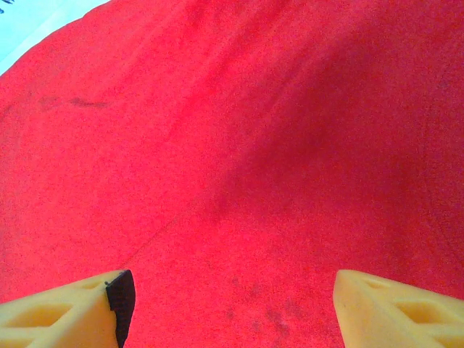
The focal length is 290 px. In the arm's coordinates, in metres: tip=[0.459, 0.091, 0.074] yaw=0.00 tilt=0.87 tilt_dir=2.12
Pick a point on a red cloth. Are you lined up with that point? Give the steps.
Red cloth: pixel (235, 151)
Where the gripper would land, going straight down: (297, 273)
Gap right in the image: about -0.033 m
Gap up in the image: about 0.071 m
Image right, in the arm's axes = (cos(yaw), sin(yaw)) = (cos(0.00), sin(0.00)) = (1.000, 0.000)
Image up, in the arm's axes = (-sin(yaw), cos(yaw)) = (0.000, 1.000)
Move = gap right * image right + gap up * image up = -0.033 * (1.000, 0.000) + 0.071 * (0.000, 1.000) = (-0.033, 0.071) m
Target = tip + move = (0.459, 0.091) + (-0.033, 0.071) = (0.426, 0.162) m
Distance to move = sqrt((-0.033)^2 + 0.071^2) = 0.078 m
Lined up (within 0.02 m)? 0.078 >= 0.02, so no
